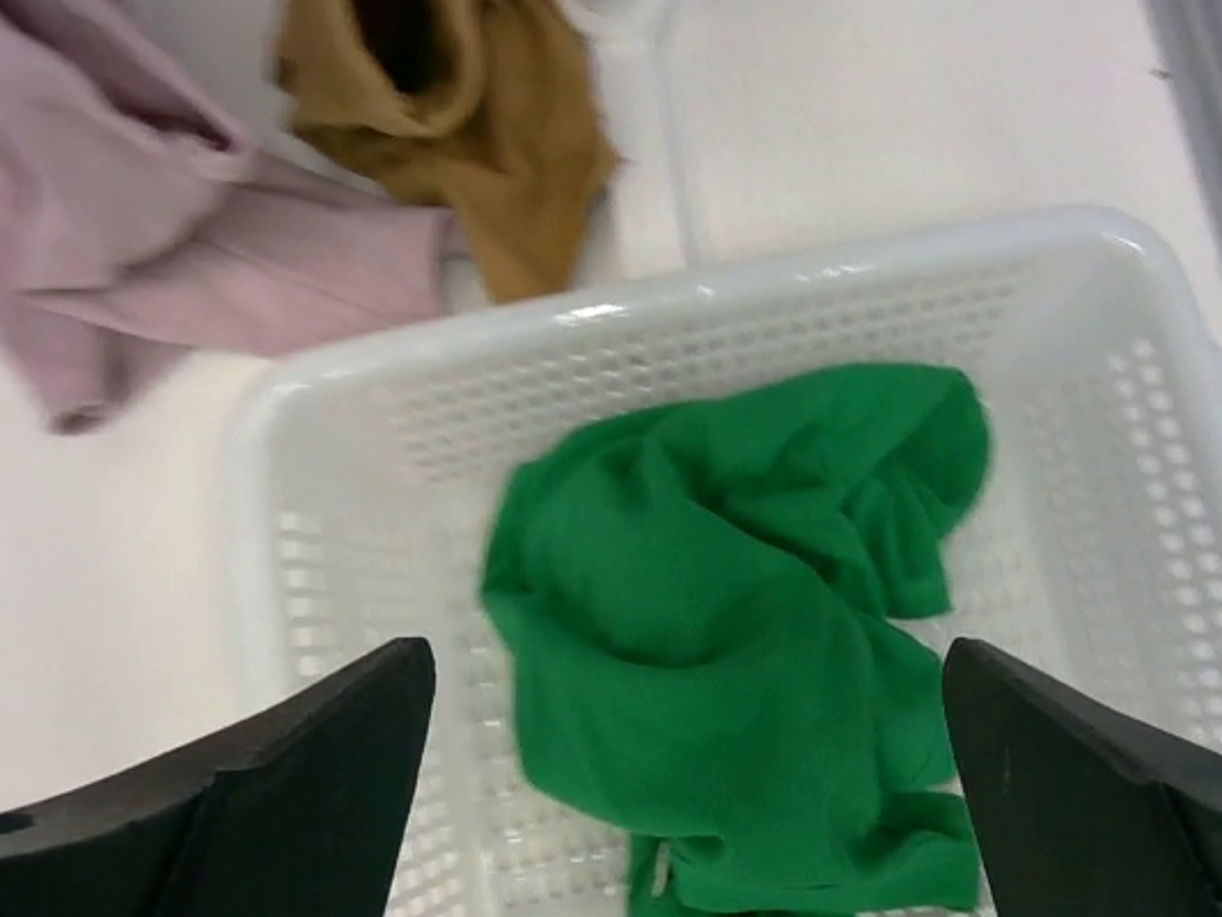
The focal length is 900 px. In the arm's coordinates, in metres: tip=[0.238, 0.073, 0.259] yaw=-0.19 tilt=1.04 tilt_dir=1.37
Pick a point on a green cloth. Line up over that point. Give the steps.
Green cloth: at (700, 569)
Going straight down, the gripper lands at: (686, 683)
Error right in the picture ≈ 0.005 m
Error up in the picture ≈ 0.038 m
Picture right, in the arm's axes = (cos(yaw), sin(yaw)) = (cos(-0.19), sin(-0.19)) = (0.982, -0.189)
Picture up, in the arm's axes = (-sin(yaw), cos(yaw)) = (0.189, 0.982)
Move = error right × picture right + error up × picture up = 0.005 × (0.982, -0.189) + 0.038 × (0.189, 0.982) = (0.012, 0.036) m
Target = tip + move = (0.238, 0.073) + (0.012, 0.036) = (0.250, 0.109) m
Length of the move = √(0.012² + 0.036²) = 0.038 m
Lined up before moving (within 0.02 m)? 0.038 ≥ 0.02, so no
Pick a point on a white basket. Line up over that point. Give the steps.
White basket: at (1129, 553)
Going straight down, the gripper lands at: (686, 683)
Error right in the picture ≈ 0.179 m
Error up in the picture ≈ 0.051 m
Picture right, in the arm's axes = (cos(yaw), sin(yaw)) = (cos(-0.19), sin(-0.19)) = (0.982, -0.189)
Picture up, in the arm's axes = (-sin(yaw), cos(yaw)) = (0.189, 0.982)
Move = error right × picture right + error up × picture up = 0.179 × (0.982, -0.189) + 0.051 × (0.189, 0.982) = (0.185, 0.016) m
Target = tip + move = (0.238, 0.073) + (0.185, 0.016) = (0.423, 0.089) m
Length of the move = √(0.185² + 0.016²) = 0.186 m
Lined up before moving (within 0.02 m)? 0.186 ≥ 0.02, so no
